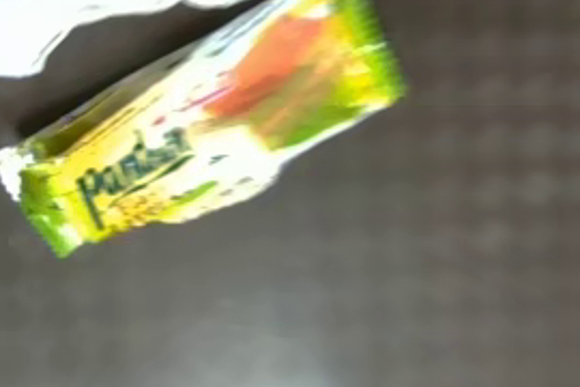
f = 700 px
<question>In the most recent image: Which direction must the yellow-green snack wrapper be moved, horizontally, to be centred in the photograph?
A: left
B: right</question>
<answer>B: right</answer>
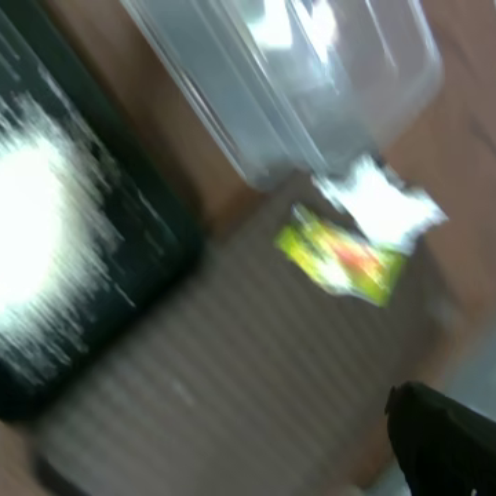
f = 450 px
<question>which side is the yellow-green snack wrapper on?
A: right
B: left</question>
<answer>A: right</answer>
